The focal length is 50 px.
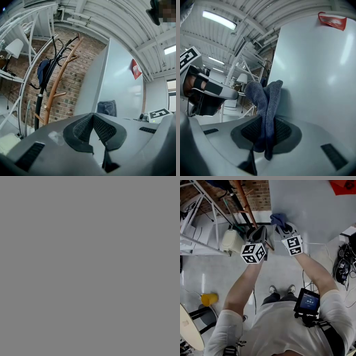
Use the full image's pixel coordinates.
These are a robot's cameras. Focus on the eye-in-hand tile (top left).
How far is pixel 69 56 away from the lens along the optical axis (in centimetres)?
39.1

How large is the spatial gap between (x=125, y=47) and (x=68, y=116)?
1.924 metres

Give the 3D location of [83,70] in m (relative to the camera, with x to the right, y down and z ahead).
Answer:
(-0.077, -0.276, 0.824)

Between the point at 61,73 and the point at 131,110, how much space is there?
545mm

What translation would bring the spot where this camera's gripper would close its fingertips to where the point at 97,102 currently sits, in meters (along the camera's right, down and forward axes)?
(0.016, -0.004, 0.066)

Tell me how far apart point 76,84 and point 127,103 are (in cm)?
67.5

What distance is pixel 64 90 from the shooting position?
71.1 centimetres

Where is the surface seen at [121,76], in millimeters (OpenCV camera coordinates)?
(172, -61, 232)

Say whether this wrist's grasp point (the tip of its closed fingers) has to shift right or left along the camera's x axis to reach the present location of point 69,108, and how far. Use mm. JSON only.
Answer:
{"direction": "left", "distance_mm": 285}

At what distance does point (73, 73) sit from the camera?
0.772m

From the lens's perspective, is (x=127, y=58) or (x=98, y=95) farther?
(x=127, y=58)

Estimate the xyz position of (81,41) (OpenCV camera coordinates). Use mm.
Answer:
(-142, -964, 882)

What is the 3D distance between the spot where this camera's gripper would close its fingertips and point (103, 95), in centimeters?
8.9

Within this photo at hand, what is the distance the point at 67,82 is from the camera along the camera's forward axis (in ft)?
2.406

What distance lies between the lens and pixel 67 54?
2.533ft

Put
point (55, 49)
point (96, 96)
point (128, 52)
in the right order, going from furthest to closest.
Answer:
point (55, 49), point (128, 52), point (96, 96)

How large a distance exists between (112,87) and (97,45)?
1252mm

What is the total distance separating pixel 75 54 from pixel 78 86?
1.892 ft

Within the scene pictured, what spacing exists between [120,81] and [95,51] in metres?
1.041

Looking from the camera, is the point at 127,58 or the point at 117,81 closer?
the point at 117,81

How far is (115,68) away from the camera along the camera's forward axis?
22.2cm

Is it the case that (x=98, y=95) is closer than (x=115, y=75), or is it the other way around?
(x=98, y=95)

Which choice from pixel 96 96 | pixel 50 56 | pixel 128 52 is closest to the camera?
pixel 96 96

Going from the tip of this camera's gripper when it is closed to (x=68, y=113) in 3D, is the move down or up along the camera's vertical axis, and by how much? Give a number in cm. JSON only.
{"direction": "down", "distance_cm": 31.6}

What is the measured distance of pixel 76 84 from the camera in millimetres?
771

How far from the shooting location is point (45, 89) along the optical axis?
0.424 metres

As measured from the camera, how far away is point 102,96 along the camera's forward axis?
18.3 cm
